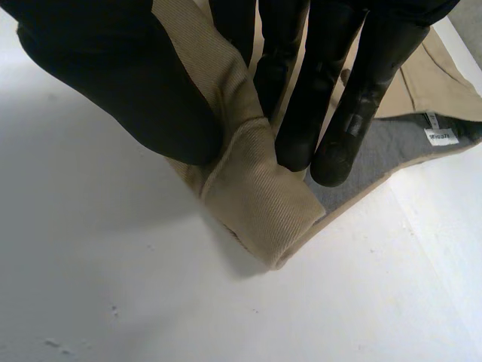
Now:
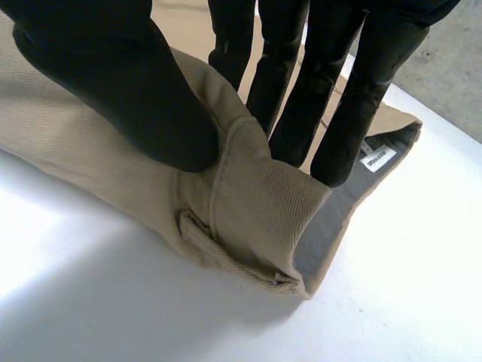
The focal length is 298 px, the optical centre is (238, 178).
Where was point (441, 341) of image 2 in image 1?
[430, 308]
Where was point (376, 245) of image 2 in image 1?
[406, 208]
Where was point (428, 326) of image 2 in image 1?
[424, 292]
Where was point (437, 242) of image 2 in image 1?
[463, 234]
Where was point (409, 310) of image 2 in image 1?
[413, 272]
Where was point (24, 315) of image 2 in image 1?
[88, 113]
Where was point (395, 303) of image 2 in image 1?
[404, 261]
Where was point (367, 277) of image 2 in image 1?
[388, 229]
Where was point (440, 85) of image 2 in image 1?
out of view
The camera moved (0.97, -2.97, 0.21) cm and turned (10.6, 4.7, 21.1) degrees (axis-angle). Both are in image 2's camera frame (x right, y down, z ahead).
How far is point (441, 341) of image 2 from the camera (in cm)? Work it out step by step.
In image 1: (430, 308)
Lens distortion: small
Without the rotation = (430, 308) rotated by (-10.6, -4.7, -21.1) degrees = (454, 290)
Shift in y = 290 − 341 = -51 px
Pixels from centre = 290 − 178 = 112 px
Depth = (focal length × move down − pixels from centre × move ahead) / shift = (298 × (-2.97) − 112 × 0.21) / (-51) = (-885.06 − 23.52) / (-51) = -908.58 / (-51) = 17.8 cm
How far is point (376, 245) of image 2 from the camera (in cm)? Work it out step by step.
In image 1: (406, 208)
Lens distortion: small
Without the rotation = (406, 208) rotated by (-10.6, -4.7, -21.1) degrees = (387, 204)
Shift in y = 204 − 245 = -41 px
Pixels from centre = 204 − 178 = 26 px
Depth = (focal length × move down − pixels from centre × move ahead) / shift = (298 × (-2.97) − 26 × 0.21) / (-41) = (-885.06 − 5.46) / (-41) = -890.52 / (-41) = 21.7 cm
